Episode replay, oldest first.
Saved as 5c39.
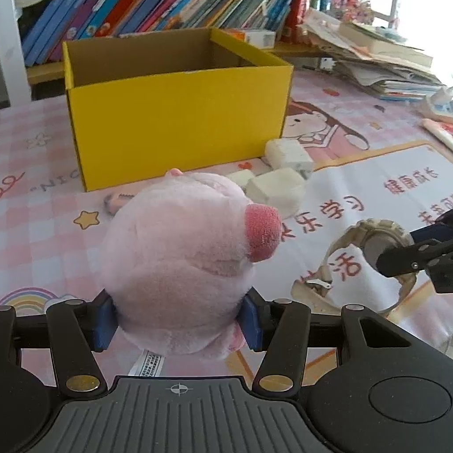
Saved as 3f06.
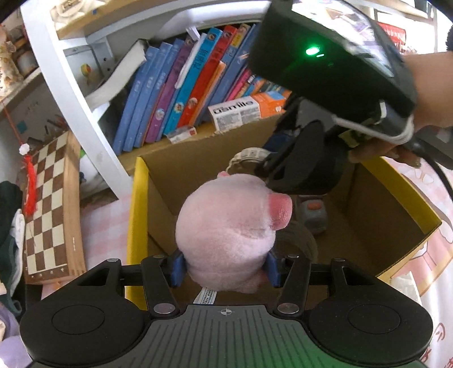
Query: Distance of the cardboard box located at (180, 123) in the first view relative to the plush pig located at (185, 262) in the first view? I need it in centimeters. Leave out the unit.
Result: 23.8
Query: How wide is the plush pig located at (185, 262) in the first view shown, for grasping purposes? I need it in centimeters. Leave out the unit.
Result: 5.7
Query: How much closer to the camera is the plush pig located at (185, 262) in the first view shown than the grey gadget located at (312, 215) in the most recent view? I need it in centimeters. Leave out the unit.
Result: 11.7
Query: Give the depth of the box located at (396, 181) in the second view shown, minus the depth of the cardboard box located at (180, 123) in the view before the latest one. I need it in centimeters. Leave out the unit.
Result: -18.1
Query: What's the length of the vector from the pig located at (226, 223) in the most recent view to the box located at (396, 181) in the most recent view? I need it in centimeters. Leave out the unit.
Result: 15.5
